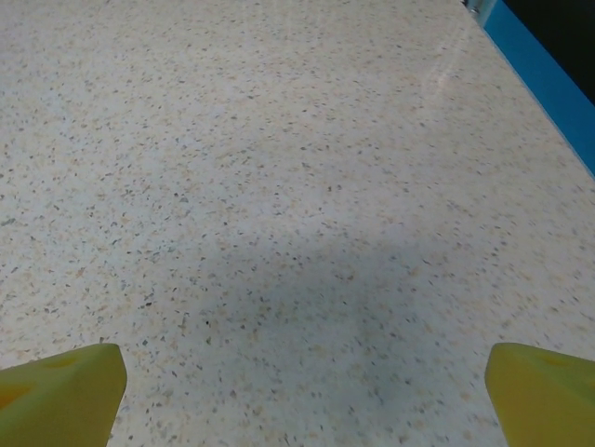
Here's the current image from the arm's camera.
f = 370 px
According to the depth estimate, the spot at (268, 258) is 21.3 cm from the camera.
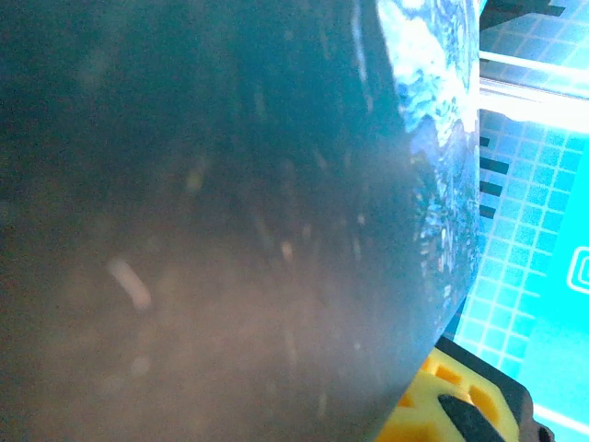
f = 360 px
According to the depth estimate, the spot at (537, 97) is 62.0 cm from the camera.
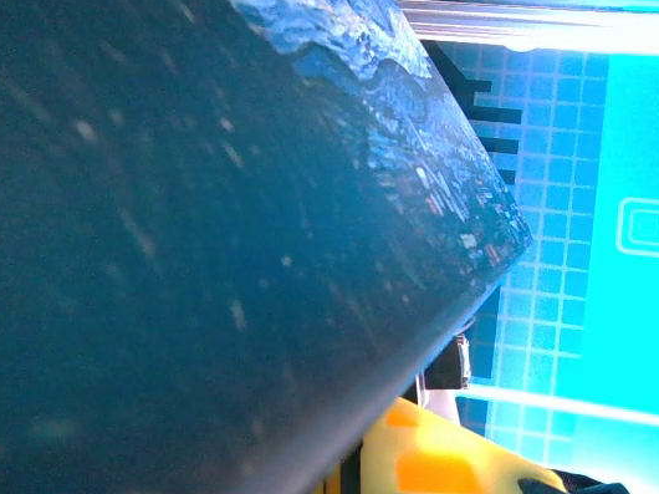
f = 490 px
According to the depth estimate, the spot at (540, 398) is 63.5 cm from the camera.
